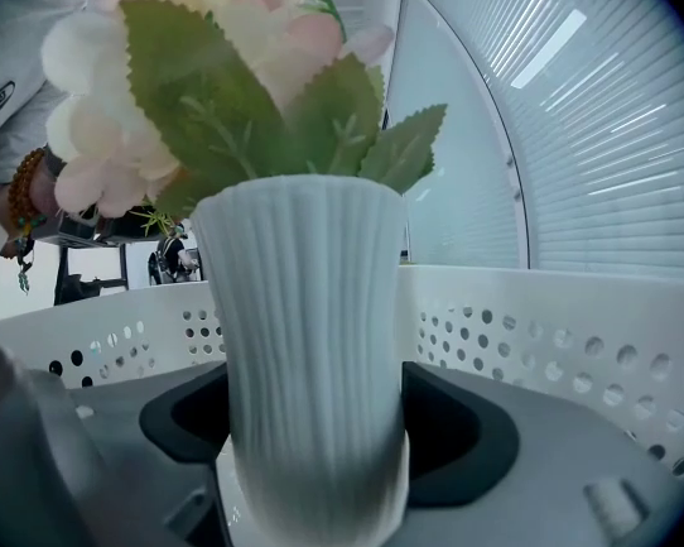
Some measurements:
[request] Estimate, in the real 3D scene, the distance from point (430, 188) to point (491, 198). I need it in cm. Digits only.
[reply] 51.2
[request] Work out how far point (446, 145) is from the camera's viewpoint. I need it in cm. Digits only.
[reply] 76.1
[request] Between point (492, 182) and point (395, 110), what's the distance? I need it in cm. Digits only.
[reply] 130.6
[request] in the picture how much farther away point (395, 110) is than point (492, 182)
I need it in cm. Digits only.
[reply] 76.8
[request] hey which is further back, point (491, 198) or point (433, 250)
[reply] point (433, 250)
